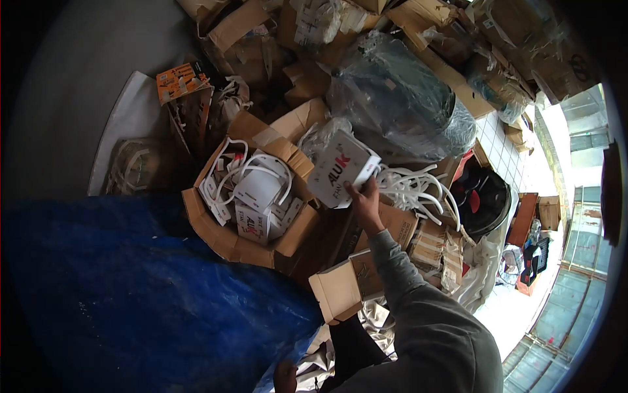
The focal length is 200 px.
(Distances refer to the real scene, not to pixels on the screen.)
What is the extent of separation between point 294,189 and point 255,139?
0.260 meters

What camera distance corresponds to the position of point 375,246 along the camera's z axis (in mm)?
454

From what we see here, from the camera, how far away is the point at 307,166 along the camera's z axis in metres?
0.696

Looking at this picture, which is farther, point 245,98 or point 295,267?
point 295,267

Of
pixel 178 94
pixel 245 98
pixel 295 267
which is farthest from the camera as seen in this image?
pixel 295 267

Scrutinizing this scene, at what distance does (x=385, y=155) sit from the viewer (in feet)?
3.612

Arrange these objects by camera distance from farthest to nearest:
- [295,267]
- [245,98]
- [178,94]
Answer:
1. [295,267]
2. [245,98]
3. [178,94]

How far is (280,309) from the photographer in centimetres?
65.9

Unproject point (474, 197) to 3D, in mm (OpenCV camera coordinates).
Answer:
(872, 16, 815)

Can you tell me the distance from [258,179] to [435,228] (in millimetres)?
732

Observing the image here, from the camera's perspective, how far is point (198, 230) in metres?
0.561

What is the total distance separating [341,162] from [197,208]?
0.511 meters

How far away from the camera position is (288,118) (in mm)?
734

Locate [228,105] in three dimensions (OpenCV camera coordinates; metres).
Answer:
(-0.328, -0.350, 0.686)

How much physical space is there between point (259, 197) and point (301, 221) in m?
0.185

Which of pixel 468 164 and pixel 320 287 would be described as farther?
pixel 468 164

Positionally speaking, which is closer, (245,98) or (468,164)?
(245,98)

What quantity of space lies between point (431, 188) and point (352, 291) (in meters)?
0.473

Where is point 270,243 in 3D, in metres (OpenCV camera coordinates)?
(-0.171, 0.203, 0.809)

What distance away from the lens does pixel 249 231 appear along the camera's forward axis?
2.479 feet

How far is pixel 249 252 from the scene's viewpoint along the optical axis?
0.658 metres

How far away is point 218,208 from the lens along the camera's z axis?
0.713 meters

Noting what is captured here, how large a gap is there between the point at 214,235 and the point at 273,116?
63.7cm
